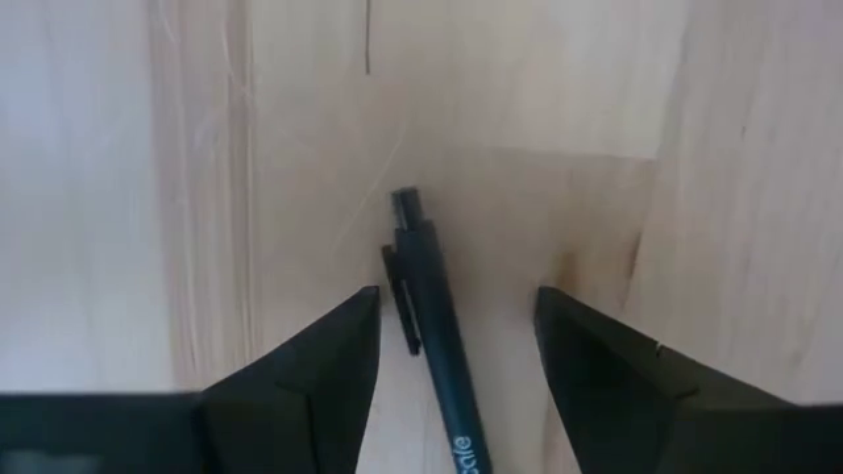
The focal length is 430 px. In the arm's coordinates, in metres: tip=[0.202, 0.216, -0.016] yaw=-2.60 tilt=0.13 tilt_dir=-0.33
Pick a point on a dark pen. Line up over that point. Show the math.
Dark pen: at (435, 342)
Going straight down, the gripper lands at: (462, 310)
Error right in the picture ≈ -0.006 m
Error up in the picture ≈ -0.004 m
Picture right, in the arm's axes = (cos(yaw), sin(yaw)) = (cos(-2.60), sin(-2.60)) = (-0.857, -0.516)
Picture up, in the arm's axes = (-sin(yaw), cos(yaw)) = (0.516, -0.857)
Move = error right × picture right + error up × picture up = -0.006 × (-0.857, -0.516) + (-0.004) × (0.516, -0.857) = (0.003, 0.007) m
New position = tip + move = (0.202, 0.216) + (0.003, 0.007) = (0.205, 0.223) m
Distance to move = √(0.003² + 0.007²) = 0.008 m
Already lined up (within 0.02 m)? 0.008 < 0.02, so yes
